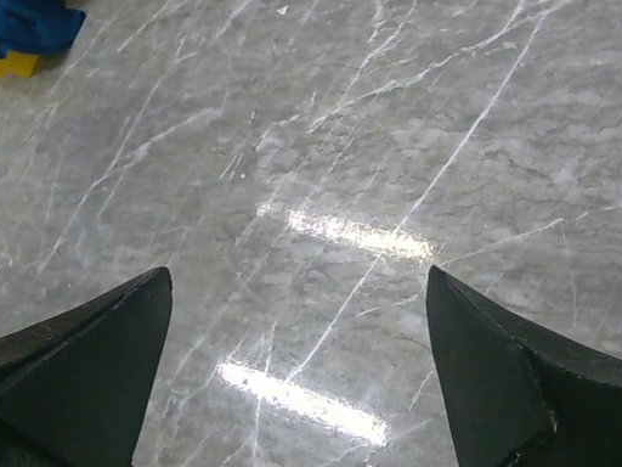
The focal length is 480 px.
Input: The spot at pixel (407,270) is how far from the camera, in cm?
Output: 33.8 cm
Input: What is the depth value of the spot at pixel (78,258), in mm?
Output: 465 mm
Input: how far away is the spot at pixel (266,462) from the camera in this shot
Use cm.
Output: 34.9 cm
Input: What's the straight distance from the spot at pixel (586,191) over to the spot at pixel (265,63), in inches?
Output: 11.0 in
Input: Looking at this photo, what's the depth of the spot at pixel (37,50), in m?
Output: 0.512 m
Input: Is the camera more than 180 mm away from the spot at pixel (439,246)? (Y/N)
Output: Y
